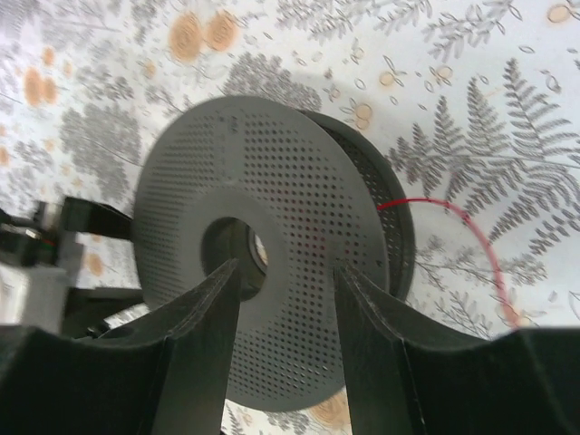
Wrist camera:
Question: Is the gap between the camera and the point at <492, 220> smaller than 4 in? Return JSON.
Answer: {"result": false}

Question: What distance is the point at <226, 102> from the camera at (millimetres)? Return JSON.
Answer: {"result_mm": 209}

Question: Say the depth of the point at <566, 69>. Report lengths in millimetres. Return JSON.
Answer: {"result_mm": 178}

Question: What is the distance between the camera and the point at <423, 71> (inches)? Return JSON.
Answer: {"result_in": 8.3}

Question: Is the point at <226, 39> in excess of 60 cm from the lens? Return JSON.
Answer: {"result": false}

